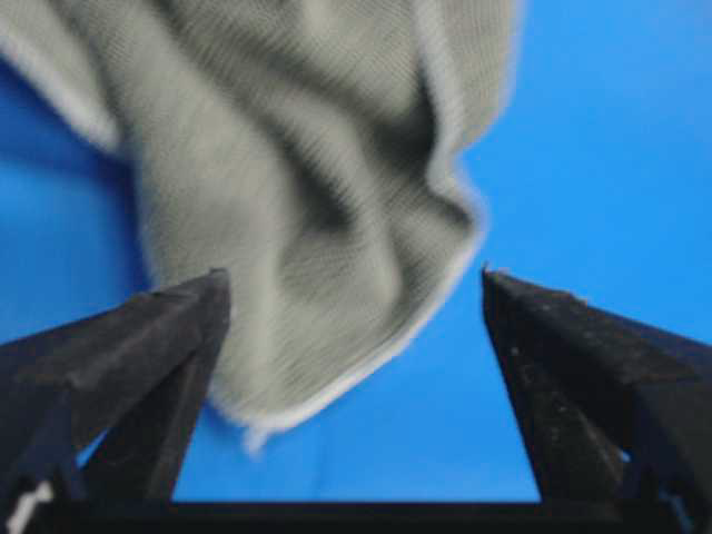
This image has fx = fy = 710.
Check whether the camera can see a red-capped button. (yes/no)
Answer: no
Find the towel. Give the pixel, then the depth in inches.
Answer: <335, 200>, 8.4 inches
